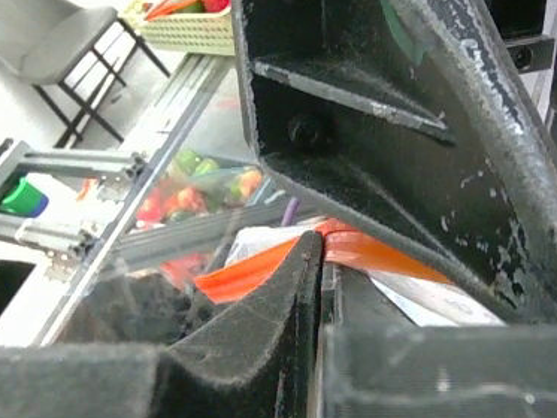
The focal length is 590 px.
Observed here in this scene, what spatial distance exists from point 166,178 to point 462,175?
2.421 ft

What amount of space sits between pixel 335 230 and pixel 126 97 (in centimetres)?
285.2

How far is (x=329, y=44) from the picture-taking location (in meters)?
0.12

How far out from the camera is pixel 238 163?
2.464 feet

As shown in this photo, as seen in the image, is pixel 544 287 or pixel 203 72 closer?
pixel 544 287

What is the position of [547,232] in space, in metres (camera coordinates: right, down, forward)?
(0.037, 0.003, 0.077)

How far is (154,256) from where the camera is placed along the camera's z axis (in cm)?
73.4

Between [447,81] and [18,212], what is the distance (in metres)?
0.92

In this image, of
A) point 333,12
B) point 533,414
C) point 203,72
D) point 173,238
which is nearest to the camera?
point 533,414

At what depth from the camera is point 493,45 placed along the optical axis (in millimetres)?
83

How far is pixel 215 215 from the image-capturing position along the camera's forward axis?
72.0cm

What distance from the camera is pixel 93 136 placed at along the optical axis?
2711 millimetres

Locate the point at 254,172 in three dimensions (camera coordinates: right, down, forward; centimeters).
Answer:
(-2.8, -4.5, 72.6)

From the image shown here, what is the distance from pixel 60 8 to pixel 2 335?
85.16 inches

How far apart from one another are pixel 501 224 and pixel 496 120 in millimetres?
17

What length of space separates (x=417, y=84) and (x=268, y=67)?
3.5cm

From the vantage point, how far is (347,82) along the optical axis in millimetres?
114

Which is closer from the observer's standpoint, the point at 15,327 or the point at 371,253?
the point at 371,253

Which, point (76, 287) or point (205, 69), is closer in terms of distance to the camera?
point (76, 287)

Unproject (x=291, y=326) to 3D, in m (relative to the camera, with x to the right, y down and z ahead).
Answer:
(0.002, 0.017, 0.088)

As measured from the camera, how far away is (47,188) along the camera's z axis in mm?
945

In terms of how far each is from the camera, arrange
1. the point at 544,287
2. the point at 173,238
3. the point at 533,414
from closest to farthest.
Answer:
the point at 533,414, the point at 544,287, the point at 173,238

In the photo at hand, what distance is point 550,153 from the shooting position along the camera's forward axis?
0.08 m
